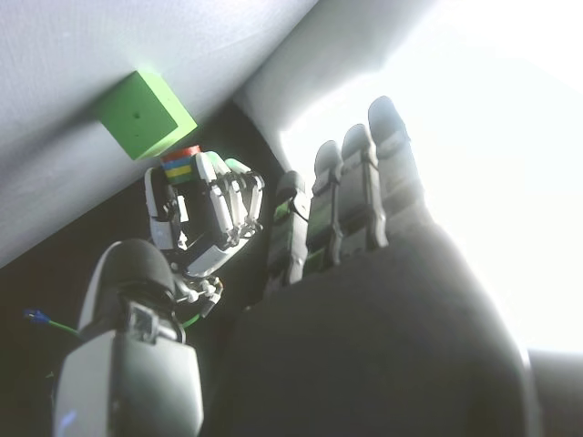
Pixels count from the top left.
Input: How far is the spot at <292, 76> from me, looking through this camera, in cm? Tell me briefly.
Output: The estimated depth of the spot at <292, 76> from the camera is 55.6 cm.
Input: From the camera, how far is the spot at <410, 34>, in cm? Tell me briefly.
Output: The spot at <410, 34> has a depth from the camera of 45.0 cm.
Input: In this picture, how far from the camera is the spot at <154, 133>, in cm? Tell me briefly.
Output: Looking through the camera, the spot at <154, 133> is about 30.3 cm away.
